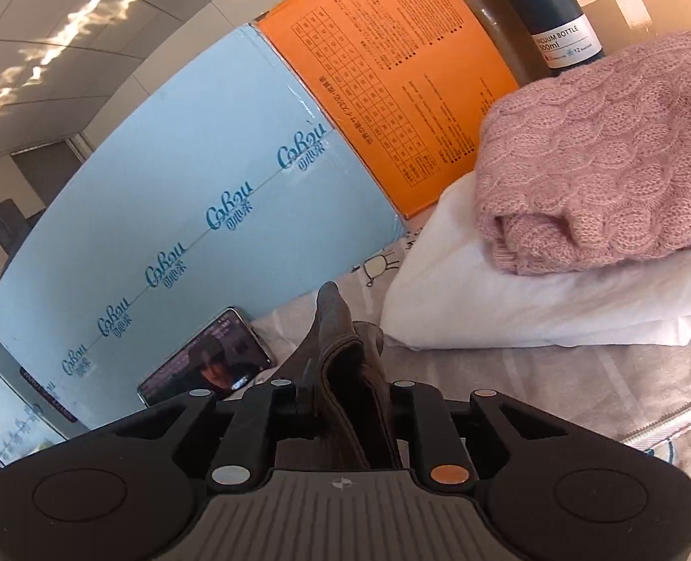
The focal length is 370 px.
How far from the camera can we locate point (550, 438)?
0.207ft

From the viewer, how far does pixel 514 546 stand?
0.127 feet

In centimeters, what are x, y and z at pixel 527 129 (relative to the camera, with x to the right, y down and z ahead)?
(10.7, -8.9, 18.7)

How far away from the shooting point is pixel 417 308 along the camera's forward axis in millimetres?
222

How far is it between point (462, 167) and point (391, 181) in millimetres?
83

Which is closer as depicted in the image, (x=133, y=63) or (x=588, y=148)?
(x=588, y=148)

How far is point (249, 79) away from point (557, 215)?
283mm

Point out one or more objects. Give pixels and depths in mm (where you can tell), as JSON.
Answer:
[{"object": "dark blue vacuum bottle", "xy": [551, 12], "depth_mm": 235}, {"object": "orange printed box", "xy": [391, 66], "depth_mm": 341}, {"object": "pink cable-knit sweater", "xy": [616, 156]}, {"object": "white folded garment", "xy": [541, 305], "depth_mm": 173}]

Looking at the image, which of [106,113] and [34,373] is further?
[106,113]

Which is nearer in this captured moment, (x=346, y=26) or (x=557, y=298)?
(x=557, y=298)

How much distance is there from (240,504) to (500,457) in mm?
50

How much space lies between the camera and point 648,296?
0.411 feet

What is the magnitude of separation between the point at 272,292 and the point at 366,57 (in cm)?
26.4

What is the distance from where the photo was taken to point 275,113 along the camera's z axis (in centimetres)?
31.3

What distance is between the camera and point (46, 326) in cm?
32.1

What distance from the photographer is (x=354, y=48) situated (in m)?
0.333

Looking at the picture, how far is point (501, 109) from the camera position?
8.02 inches

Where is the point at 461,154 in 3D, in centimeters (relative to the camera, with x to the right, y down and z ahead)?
(12.9, -14.0, 38.2)
